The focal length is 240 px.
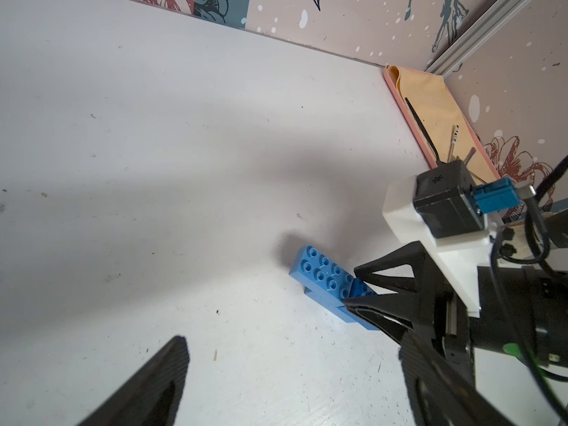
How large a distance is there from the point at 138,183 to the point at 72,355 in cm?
13.8

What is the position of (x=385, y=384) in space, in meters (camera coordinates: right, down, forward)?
(0.116, 0.184, 0.272)

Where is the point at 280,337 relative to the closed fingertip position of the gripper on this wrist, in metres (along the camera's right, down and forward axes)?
(-0.007, 0.069, 0.147)

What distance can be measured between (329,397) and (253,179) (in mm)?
236

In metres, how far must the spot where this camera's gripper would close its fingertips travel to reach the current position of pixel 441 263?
0.099

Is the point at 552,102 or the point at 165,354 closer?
the point at 165,354

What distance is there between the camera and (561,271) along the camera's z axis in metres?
0.152

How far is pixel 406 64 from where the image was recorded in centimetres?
65.3

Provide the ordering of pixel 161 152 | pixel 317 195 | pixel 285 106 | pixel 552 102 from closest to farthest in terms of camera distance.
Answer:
pixel 161 152 < pixel 317 195 < pixel 285 106 < pixel 552 102

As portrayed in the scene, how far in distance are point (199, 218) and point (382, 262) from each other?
0.188 meters

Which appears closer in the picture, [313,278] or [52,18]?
[313,278]

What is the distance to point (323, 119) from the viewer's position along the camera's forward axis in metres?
0.398

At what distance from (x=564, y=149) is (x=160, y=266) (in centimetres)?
79.3

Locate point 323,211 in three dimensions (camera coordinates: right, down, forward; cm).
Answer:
(5.5, -0.3, 32.7)

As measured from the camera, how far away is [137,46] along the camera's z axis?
0.297 meters

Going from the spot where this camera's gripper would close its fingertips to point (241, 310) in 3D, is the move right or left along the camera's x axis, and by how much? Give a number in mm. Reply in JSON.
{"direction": "left", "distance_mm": 45}

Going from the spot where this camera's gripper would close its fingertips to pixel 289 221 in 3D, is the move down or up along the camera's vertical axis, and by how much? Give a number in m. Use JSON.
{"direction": "up", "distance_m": 0.039}

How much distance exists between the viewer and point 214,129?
0.985ft

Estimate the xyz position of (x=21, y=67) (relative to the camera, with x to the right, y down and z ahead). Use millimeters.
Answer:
(-251, -131, 234)

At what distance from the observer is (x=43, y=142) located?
0.220 metres

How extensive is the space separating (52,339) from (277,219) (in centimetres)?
20.9

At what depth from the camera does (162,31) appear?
0.322 m

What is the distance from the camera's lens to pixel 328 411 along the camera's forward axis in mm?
237

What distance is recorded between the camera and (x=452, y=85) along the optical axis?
2.181 ft

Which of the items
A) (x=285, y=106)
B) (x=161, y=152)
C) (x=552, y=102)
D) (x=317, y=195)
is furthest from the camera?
(x=552, y=102)

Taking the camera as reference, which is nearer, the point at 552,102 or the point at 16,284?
the point at 16,284

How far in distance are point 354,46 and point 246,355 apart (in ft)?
2.030
